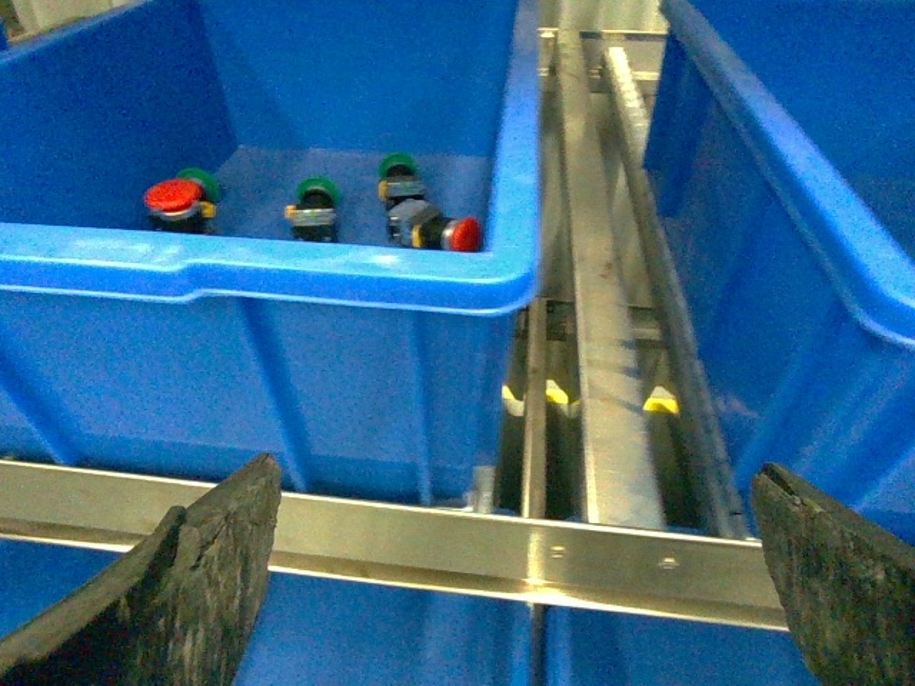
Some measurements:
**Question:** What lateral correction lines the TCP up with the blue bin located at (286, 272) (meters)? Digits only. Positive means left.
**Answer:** +0.065

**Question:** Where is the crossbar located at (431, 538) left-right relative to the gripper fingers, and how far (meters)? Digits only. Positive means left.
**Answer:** +0.021

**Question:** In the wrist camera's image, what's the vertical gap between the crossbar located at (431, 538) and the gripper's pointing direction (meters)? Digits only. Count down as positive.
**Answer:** +0.153

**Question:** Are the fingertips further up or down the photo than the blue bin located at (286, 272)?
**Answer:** down

